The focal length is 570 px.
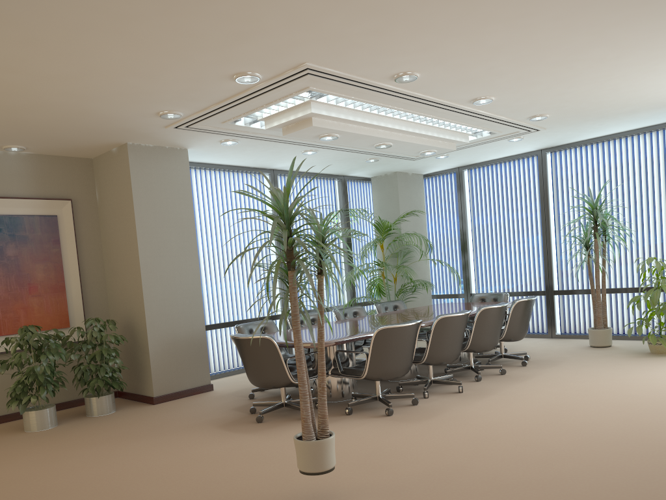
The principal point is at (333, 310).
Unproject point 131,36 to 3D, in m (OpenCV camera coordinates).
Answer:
(-1.34, -1.82, 3.80)

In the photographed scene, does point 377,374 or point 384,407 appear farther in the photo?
point 384,407

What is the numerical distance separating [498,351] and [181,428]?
433 centimetres

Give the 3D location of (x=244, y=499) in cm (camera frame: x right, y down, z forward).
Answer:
(-56, 119, 364)

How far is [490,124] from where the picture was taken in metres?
7.16

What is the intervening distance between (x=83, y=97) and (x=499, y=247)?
23.5 feet

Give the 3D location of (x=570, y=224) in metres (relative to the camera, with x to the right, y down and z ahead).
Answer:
(3.78, -1.37, 9.11)

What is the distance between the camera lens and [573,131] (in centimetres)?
796

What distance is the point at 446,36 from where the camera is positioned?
424 cm

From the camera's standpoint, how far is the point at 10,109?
506cm

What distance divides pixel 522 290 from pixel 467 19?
648 cm

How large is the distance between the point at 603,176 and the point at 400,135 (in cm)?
374

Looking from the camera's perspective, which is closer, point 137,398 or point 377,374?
point 377,374

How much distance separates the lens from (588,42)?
460 cm

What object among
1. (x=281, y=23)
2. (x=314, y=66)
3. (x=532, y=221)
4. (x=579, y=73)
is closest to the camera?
(x=281, y=23)

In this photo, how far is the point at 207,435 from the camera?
520cm

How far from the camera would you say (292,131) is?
5.98 metres

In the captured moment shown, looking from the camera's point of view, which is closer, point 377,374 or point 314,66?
point 314,66

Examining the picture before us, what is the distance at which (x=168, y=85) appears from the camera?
189 inches

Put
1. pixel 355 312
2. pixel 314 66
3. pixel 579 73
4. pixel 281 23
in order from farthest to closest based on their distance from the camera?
pixel 355 312 → pixel 579 73 → pixel 314 66 → pixel 281 23

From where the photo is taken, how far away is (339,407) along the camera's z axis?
587 cm

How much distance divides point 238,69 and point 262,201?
194cm

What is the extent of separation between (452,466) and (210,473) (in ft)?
5.67
